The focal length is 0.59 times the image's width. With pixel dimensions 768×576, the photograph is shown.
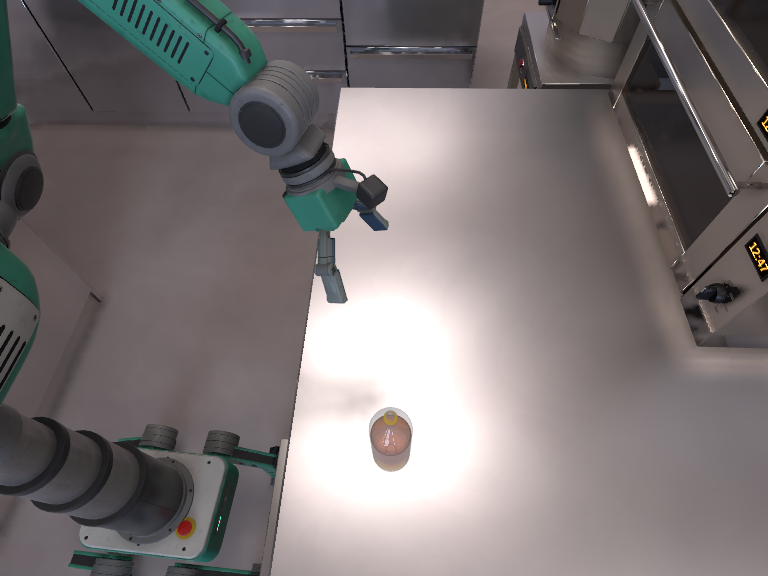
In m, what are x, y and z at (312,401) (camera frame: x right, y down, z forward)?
(-0.121, 0.192, 0.779)

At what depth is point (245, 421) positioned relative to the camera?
1.649m

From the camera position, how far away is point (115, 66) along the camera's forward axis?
2.218 m

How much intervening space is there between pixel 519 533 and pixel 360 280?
504 millimetres

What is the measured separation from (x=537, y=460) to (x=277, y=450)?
1.012m

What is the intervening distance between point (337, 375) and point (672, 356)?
23.20 inches

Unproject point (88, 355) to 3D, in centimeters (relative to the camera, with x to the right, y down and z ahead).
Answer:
(-115.4, 26.4, 180.0)

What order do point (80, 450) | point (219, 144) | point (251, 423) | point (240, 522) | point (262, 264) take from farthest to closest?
point (219, 144) → point (262, 264) → point (251, 423) → point (240, 522) → point (80, 450)

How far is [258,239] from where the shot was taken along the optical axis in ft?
6.882

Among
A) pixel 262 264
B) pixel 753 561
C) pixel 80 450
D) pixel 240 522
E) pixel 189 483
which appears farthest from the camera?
pixel 262 264

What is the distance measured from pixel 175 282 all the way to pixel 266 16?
3.983 feet

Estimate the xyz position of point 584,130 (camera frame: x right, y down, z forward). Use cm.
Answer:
(49.5, -38.9, 113.7)

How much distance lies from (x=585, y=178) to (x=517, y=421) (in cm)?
60.2

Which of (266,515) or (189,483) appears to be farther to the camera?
(266,515)

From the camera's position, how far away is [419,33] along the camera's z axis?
2029 mm

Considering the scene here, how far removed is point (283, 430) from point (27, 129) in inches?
49.21

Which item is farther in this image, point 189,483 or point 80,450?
point 189,483

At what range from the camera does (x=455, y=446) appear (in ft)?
2.410

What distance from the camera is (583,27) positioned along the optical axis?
3.899ft

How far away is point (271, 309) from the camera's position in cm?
189.7

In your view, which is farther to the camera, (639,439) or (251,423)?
(251,423)

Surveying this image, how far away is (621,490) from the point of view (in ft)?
2.281

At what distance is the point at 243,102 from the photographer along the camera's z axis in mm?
431
